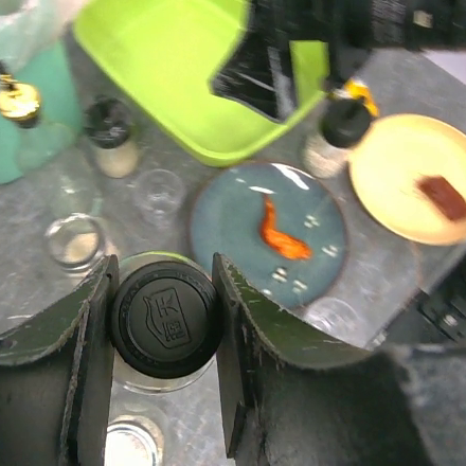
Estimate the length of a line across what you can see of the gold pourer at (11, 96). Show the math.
Actual size ≈ 3.0 cm
Opposite edges: (0, 111), (22, 83)
Apparent size = √((22 - 0)² + (111 - 83)²) = 36 px
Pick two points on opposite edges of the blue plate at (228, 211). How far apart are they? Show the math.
Actual size ≈ 20.5 cm
Opposite edges: (202, 194), (342, 263)
Apparent size = √((342 - 202)² + (263 - 194)²) = 156 px
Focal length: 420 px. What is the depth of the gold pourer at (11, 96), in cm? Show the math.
Distance = focal length × actual size / apparent size = 420 × 3.0 / 36 = 35.0 cm
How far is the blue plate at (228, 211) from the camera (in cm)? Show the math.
Distance = focal length × actual size / apparent size = 420 × 20.5 / 156 = 55.2 cm
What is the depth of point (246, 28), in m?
0.25
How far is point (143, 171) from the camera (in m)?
0.61
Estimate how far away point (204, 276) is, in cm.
11.4
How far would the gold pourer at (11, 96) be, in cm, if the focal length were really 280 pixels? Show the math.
Distance = focal length × actual size / apparent size = 280 × 3.0 / 36 = 23.3 cm
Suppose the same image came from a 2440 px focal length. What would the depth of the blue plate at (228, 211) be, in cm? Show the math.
Distance = focal length × actual size / apparent size = 2440 × 20.5 / 156 = 320.6 cm
